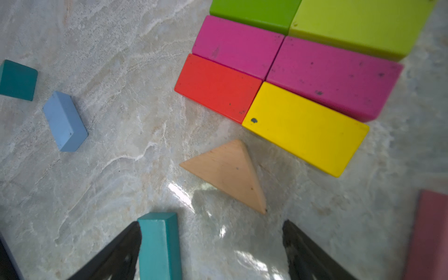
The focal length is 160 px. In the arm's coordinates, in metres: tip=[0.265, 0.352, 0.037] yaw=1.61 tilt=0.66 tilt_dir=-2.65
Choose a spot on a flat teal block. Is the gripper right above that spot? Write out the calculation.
Flat teal block: at (157, 242)
Going straight down, the gripper lands at: (225, 216)
Error right in the image ≈ -0.049 m
Error up in the image ≈ -0.020 m
Image right, in the arm's axes = (cos(yaw), sin(yaw)) = (cos(1.61), sin(1.61)) = (-0.039, 0.999)
Image up, in the arm's axes = (-sin(yaw), cos(yaw)) = (-0.999, -0.039)
Move = error right × image right + error up × image up = -0.049 × (-0.039, 0.999) + (-0.020) × (-0.999, -0.039) = (0.022, -0.048) m
New position = tip + move = (0.265, 0.352) + (0.022, -0.048) = (0.287, 0.304) m
Length of the move = √(0.022² + (-0.048)²) = 0.053 m
Lined up (within 0.02 m)? 0.053 ≥ 0.02, so no
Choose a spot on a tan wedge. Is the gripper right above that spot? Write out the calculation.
Tan wedge: at (227, 174)
Going straight down, the gripper lands at: (225, 216)
Error right in the image ≈ 0.009 m
Error up in the image ≈ 0.032 m
Image right, in the arm's axes = (cos(yaw), sin(yaw)) = (cos(1.61), sin(1.61)) = (-0.039, 0.999)
Image up, in the arm's axes = (-sin(yaw), cos(yaw)) = (-0.999, -0.039)
Move = error right × image right + error up × image up = 0.009 × (-0.039, 0.999) + 0.032 × (-0.999, -0.039) = (-0.032, 0.008) m
New position = tip + move = (0.265, 0.352) + (-0.032, 0.008) = (0.233, 0.360) m
Length of the move = √((-0.032)² + 0.008²) = 0.033 m
Lined up (within 0.02 m)? 0.033 ≥ 0.02, so no
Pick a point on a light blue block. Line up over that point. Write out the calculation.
Light blue block: at (65, 121)
Going straight down, the gripper lands at: (225, 216)
Error right in the image ≈ -0.168 m
Error up in the image ≈ 0.075 m
Image right, in the arm's axes = (cos(yaw), sin(yaw)) = (cos(1.61), sin(1.61)) = (-0.039, 0.999)
Image up, in the arm's axes = (-sin(yaw), cos(yaw)) = (-0.999, -0.039)
Move = error right × image right + error up × image up = -0.168 × (-0.039, 0.999) + 0.075 × (-0.999, -0.039) = (-0.068, -0.171) m
New position = tip + move = (0.265, 0.352) + (-0.068, -0.171) = (0.197, 0.181) m
Length of the move = √((-0.068)² + (-0.171)²) = 0.184 m
Lined up already (within 0.02 m)? 0.184 ≥ 0.02, so no
